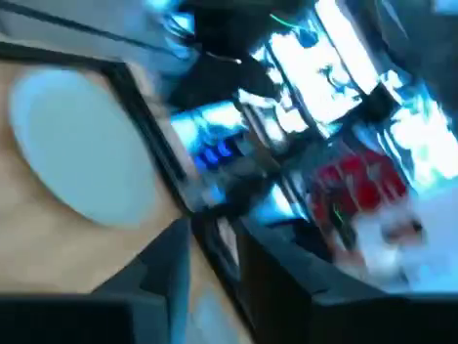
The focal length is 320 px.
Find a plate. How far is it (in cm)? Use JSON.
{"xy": [76, 133], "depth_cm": 47.8}
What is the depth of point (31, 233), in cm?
34.7
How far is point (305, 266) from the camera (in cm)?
7.0
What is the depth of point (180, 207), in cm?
62.6
